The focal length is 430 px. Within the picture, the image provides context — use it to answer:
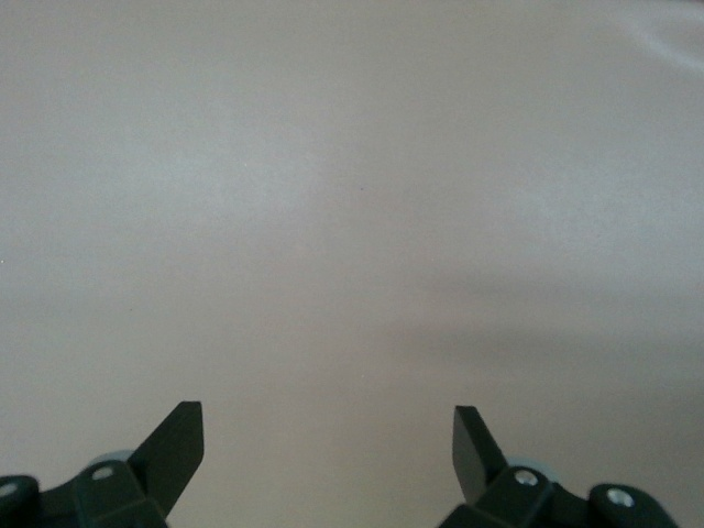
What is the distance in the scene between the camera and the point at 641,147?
59.8 centimetres

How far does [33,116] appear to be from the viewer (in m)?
0.596

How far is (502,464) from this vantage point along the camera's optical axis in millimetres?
116

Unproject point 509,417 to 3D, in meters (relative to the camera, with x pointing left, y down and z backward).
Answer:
(-0.231, 0.223, -0.636)

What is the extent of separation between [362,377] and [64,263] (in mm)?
466

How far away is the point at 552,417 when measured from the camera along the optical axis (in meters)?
0.636

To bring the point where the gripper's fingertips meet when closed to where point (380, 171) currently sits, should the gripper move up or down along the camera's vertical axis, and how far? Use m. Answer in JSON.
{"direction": "up", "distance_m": 0.200}

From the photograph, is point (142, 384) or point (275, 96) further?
point (142, 384)

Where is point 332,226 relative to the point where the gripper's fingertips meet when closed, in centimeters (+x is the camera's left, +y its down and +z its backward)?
(2.2, -12.3, -44.5)

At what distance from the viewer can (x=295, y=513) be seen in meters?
0.652

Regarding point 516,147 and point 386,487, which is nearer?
point 516,147

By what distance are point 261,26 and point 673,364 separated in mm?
769

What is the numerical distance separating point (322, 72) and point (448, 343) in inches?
16.75

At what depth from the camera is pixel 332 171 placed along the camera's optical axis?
602 millimetres

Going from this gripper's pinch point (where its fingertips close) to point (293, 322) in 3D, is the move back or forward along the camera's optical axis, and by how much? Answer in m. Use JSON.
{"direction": "forward", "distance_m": 0.459}

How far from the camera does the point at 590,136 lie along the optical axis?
0.597 meters

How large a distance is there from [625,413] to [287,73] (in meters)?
0.700

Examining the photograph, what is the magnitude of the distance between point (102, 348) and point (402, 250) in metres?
0.465

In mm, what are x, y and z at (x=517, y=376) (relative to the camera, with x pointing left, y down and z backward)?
(-240, 160, -630)

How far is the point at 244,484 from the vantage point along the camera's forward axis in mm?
648

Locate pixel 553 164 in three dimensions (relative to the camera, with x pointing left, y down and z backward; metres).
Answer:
(-0.281, -0.148, -0.600)

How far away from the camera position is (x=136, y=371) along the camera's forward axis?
0.631 metres

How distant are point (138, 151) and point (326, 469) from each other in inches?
21.33

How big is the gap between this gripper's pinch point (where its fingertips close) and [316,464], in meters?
0.537
